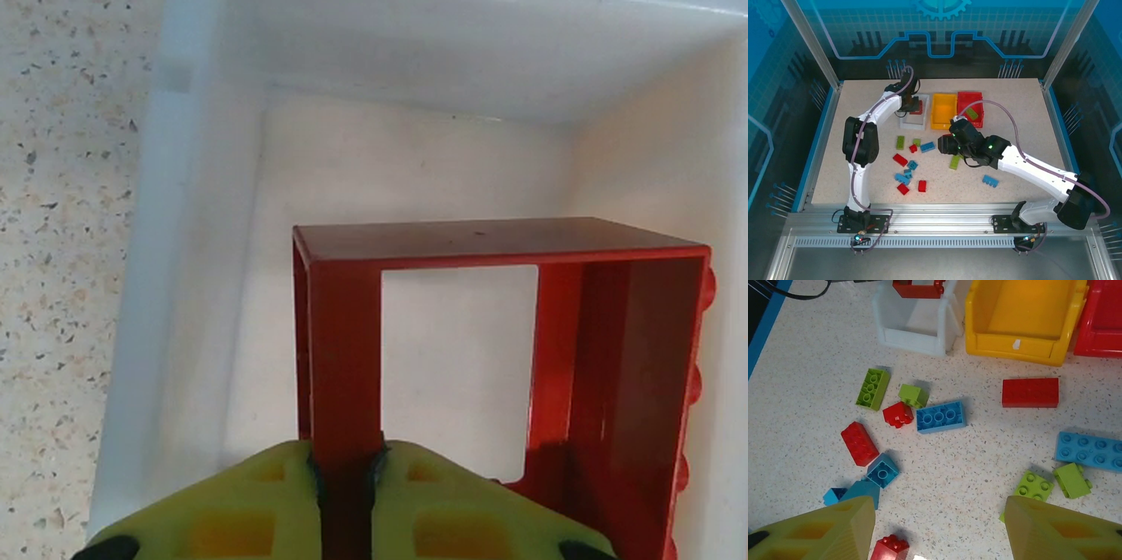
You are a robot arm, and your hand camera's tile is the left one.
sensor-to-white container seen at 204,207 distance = 12 cm
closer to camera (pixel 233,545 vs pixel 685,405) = pixel 233,545
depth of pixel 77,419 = 18 cm
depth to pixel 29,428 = 17 cm
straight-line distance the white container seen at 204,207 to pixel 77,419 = 10 cm
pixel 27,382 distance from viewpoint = 17 cm
